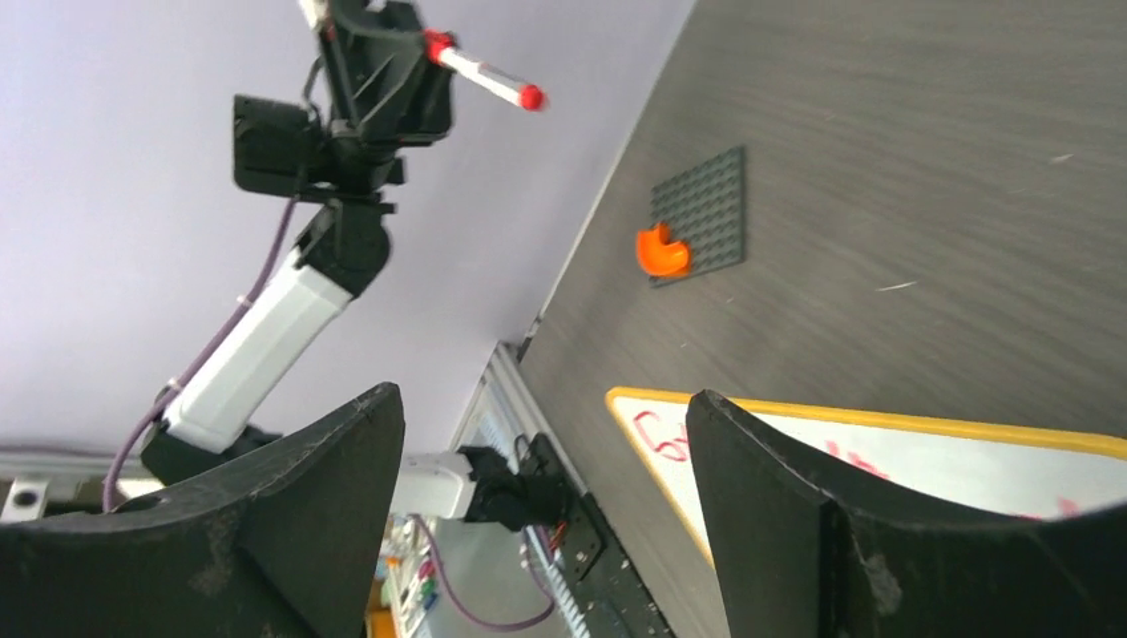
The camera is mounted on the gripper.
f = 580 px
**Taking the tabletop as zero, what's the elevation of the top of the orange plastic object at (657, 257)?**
0.030 meters.

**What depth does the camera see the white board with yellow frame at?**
0.217 meters.

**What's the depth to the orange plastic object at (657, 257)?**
0.631 meters.

